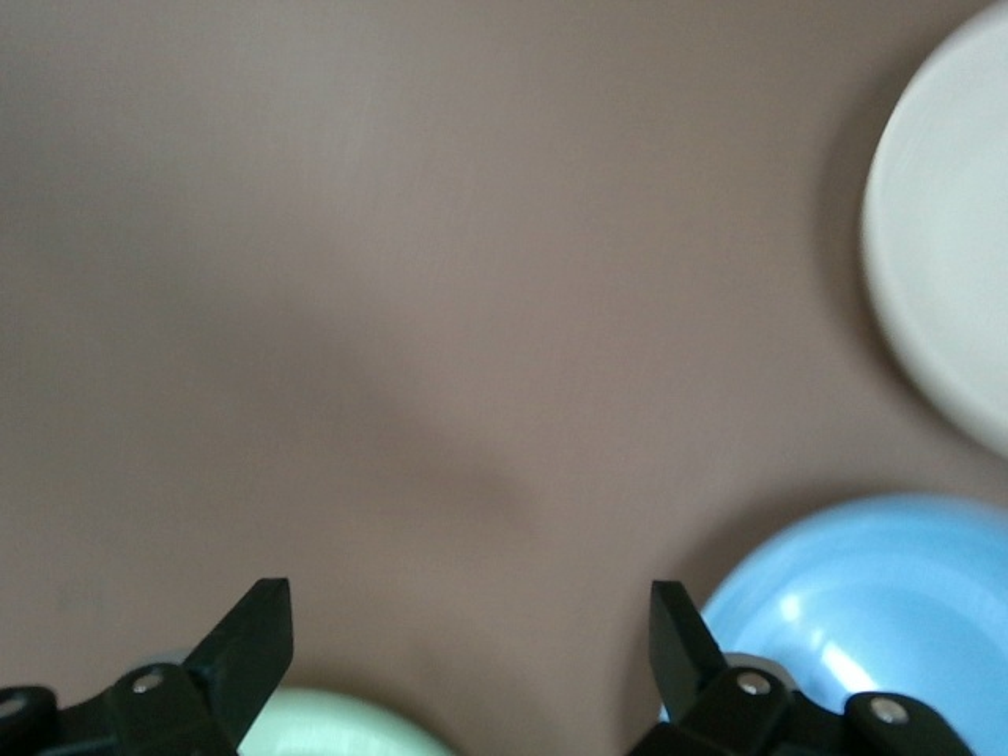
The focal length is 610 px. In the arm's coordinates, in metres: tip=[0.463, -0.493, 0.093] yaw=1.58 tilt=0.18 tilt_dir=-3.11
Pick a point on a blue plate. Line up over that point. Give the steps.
Blue plate: at (879, 594)
Where the gripper would land: (487, 548)
Error right in the image ≈ 0.160 m
Error up in the image ≈ -0.018 m
Image right, in the arm's axes = (cos(yaw), sin(yaw)) = (cos(1.58), sin(1.58)) = (-0.009, 1.000)
Image up, in the arm's axes = (-sin(yaw), cos(yaw)) = (-1.000, -0.009)
Move = error right * image right + error up * image up = 0.160 * (-0.009, 1.000) + (-0.018) * (-1.000, -0.009) = (0.017, 0.160) m
New position = tip + move = (0.463, -0.493) + (0.017, 0.160) = (0.480, -0.333) m
Distance to move = sqrt(0.017^2 + 0.160^2) = 0.161 m
Lined up to begin with (within 0.02 m)? 0.161 >= 0.02, so no
